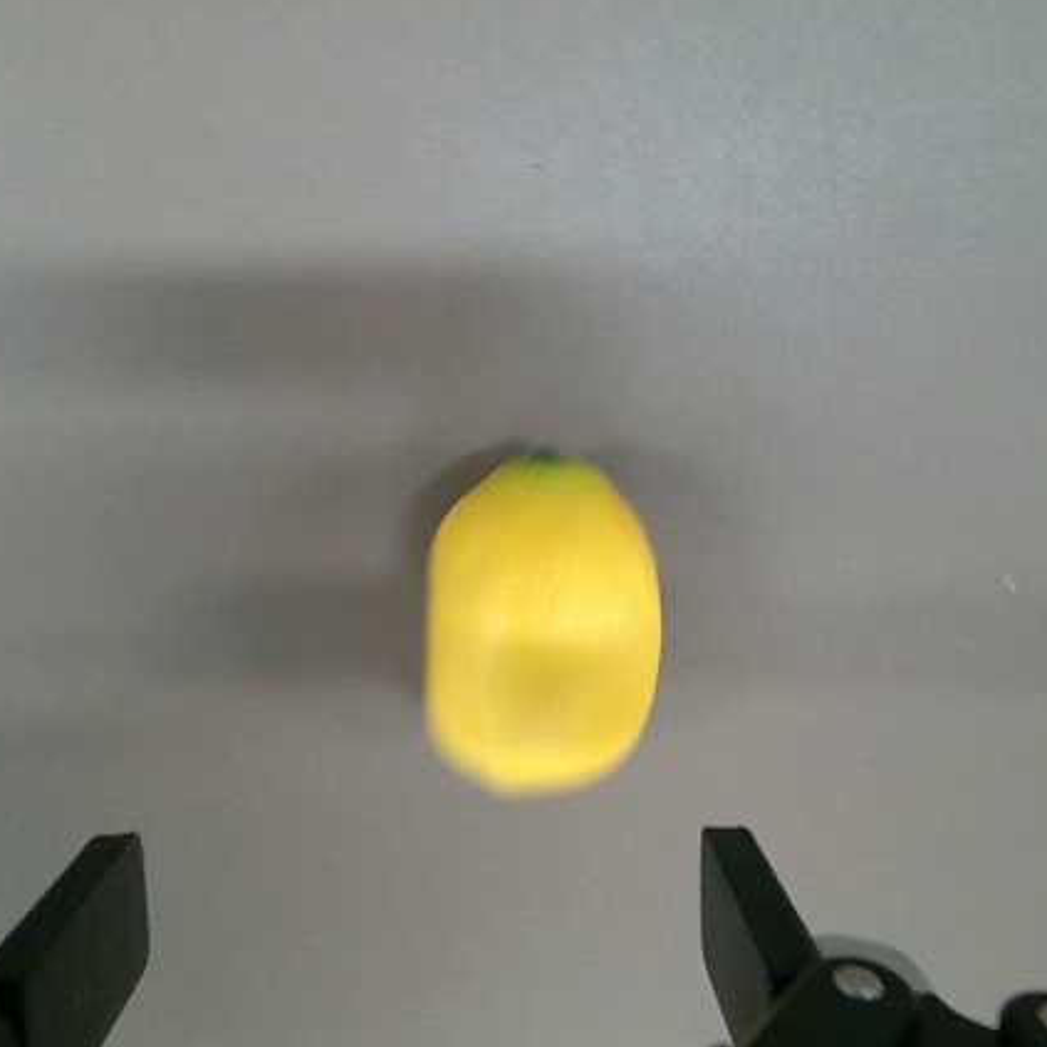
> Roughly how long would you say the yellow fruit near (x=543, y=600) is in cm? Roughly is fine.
8 cm
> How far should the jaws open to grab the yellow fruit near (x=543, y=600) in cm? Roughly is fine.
6 cm
